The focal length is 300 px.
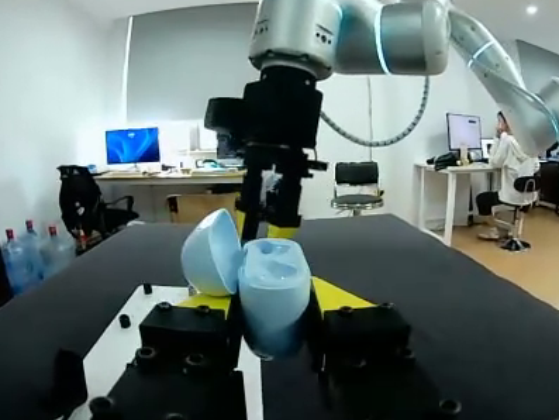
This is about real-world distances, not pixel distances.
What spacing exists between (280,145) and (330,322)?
217mm

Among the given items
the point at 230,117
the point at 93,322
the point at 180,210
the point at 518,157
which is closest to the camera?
the point at 230,117

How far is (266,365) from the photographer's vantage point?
235 mm

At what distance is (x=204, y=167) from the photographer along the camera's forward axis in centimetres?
229.4

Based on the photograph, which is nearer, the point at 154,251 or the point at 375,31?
the point at 375,31

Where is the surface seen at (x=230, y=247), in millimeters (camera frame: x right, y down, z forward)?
(-18, 14, 107)

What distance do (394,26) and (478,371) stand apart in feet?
1.200

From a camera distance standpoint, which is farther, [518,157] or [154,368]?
[518,157]

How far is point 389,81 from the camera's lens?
8.305 feet

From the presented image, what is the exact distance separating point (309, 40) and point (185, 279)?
34.5cm

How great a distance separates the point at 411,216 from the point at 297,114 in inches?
109.22

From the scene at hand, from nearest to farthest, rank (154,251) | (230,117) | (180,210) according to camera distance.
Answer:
(230,117) → (154,251) → (180,210)

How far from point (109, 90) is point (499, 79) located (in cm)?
324.6

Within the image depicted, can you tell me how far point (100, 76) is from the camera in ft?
8.181

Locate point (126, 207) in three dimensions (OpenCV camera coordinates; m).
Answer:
(-1.234, 0.015, 2.175)

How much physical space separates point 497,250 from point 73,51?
4.187 metres

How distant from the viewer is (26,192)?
1.659 m

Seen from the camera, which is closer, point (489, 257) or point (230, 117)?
point (230, 117)

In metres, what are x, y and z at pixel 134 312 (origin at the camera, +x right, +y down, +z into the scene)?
(-0.163, 0.122, 0.299)

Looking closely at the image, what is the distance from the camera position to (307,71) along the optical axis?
0.275 m

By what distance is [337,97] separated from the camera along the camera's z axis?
2584mm

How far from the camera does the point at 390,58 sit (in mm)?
304

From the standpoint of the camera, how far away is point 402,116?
258.3 centimetres
